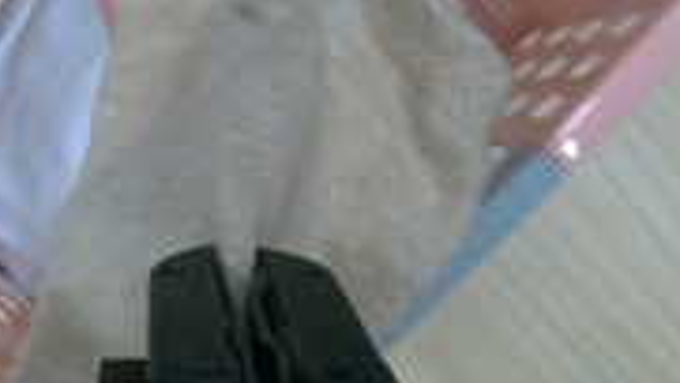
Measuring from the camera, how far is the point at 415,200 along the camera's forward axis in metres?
0.154

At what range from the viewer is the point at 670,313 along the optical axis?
331mm

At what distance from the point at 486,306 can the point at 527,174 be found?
0.101 meters

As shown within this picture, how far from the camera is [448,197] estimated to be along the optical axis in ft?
0.511

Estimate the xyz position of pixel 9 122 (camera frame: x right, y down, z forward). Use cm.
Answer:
(-9.9, -2.2, 23.4)

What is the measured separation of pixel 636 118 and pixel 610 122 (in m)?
0.102

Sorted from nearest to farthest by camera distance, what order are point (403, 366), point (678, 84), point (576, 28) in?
point (576, 28)
point (403, 366)
point (678, 84)

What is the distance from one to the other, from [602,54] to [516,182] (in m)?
0.045

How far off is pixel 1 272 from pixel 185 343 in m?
0.184

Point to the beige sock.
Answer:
(253, 137)

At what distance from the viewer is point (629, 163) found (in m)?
0.323

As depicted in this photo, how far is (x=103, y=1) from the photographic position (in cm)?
26.7

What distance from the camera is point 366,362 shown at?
8.3cm

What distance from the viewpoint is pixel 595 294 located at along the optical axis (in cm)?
32.3

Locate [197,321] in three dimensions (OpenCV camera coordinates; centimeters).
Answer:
(-1.6, 1.4, 8.9)

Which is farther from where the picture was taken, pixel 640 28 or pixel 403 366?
pixel 403 366

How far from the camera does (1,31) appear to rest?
0.234 metres

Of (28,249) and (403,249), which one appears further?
(28,249)
